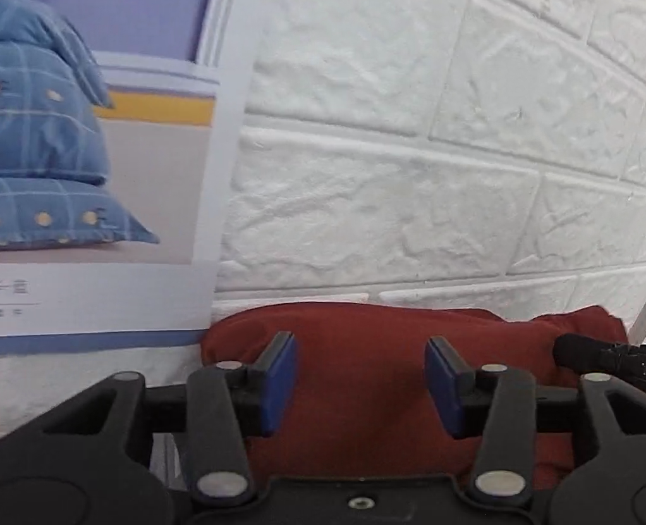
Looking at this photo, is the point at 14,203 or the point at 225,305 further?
the point at 225,305

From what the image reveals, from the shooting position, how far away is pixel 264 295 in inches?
7.70

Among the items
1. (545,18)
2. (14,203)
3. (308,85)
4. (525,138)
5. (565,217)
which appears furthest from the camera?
(565,217)

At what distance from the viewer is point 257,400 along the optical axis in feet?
0.33

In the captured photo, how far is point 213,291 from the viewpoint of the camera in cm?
18.3

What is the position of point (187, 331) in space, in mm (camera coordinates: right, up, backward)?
(-56, -29, -186)

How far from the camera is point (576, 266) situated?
30.2 centimetres

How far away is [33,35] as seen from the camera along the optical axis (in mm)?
109

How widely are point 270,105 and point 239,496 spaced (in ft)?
0.42

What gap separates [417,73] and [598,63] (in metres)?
0.13

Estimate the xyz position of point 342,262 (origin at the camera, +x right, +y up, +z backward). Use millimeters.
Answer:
(9, 0, -205)

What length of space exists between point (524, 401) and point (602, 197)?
0.26m

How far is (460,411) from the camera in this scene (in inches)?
3.97

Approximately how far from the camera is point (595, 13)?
0.638 feet

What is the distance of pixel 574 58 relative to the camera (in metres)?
0.20

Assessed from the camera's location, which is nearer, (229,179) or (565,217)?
(229,179)

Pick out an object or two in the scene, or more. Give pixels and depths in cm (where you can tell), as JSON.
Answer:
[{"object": "plastic-wrapped bedding package", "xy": [393, 393]}, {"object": "white brick-pattern wall", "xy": [476, 86], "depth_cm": 18.8}]

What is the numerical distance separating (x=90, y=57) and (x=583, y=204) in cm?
28.5
